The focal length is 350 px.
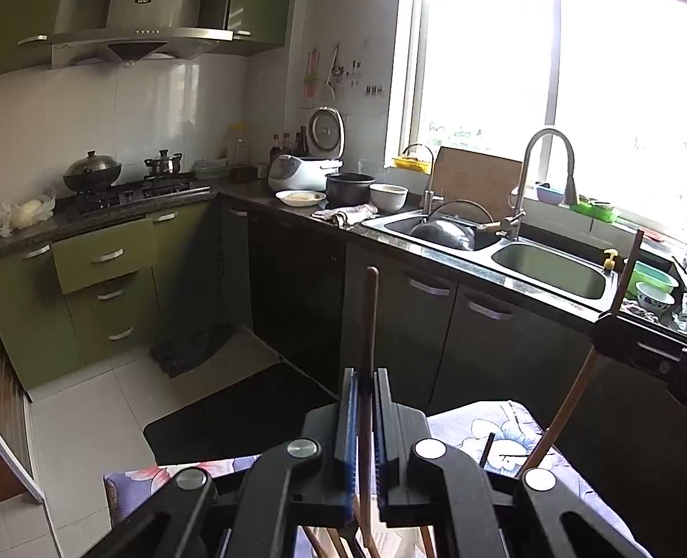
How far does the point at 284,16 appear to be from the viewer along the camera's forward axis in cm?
164.3

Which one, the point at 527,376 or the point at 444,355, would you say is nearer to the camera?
the point at 527,376

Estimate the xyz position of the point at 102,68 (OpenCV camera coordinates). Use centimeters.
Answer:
(-134.4, -117.1, 134.5)

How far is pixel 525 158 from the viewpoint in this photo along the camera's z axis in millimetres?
1016

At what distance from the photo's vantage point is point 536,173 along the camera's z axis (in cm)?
121.2

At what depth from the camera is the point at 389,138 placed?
5.149 ft

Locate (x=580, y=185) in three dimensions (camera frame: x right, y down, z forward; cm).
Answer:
(92.5, -38.3, 112.4)

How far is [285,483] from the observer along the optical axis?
0.219 feet

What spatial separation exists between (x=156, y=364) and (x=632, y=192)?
2291 millimetres

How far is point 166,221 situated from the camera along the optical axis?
58.57 inches

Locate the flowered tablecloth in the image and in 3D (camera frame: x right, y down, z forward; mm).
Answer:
[486,429], at (218, 230, 473)

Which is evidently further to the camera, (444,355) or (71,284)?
(71,284)

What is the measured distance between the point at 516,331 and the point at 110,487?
88.1 cm

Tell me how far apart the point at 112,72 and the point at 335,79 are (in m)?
1.28

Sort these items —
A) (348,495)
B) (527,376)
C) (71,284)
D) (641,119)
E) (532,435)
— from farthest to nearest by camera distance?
(71,284) → (641,119) → (527,376) → (532,435) → (348,495)

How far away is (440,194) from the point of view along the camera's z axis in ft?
4.48

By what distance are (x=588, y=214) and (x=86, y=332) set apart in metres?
2.17

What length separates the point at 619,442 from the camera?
61.1cm
